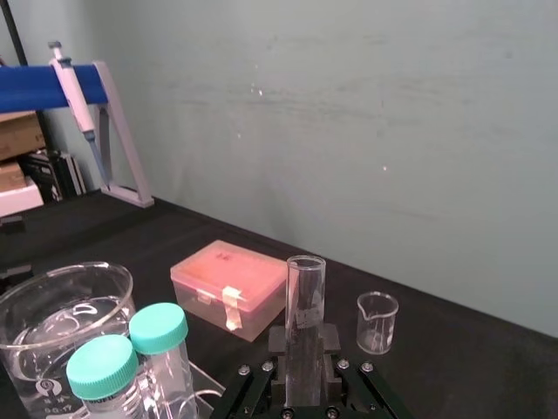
**Question:** Which one is farther, camera-wise: the pipette stand @ (105, 130) or the test tube @ (304, 313)?
**Answer:** pipette stand

**Question:** Compare the depth of the point at (206, 210) and the point at (62, 150); which is closer to the camera?
**Answer:** point at (206, 210)

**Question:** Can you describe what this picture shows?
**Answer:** A black gripper is by a clear glass tube on a dark table, with beakers, bottles with teal caps, a pinkish-red plastic box and a pipette on a stand around it.

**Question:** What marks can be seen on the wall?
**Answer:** Small white specks and faint scuffs

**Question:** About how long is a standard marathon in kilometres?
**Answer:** About 42 kilometres

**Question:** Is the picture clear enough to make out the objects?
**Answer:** Yes, it's reasonably clear

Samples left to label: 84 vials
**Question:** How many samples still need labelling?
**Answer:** There are 84 vials left to label.

